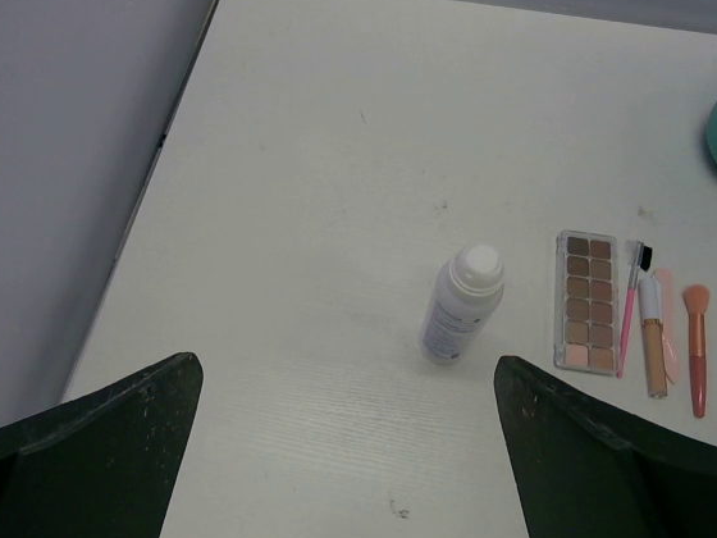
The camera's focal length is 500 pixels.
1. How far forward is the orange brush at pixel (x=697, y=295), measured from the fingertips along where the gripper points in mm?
206 mm
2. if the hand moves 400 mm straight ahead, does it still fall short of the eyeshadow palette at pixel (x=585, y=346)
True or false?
False
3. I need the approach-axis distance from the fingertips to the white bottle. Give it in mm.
108 mm
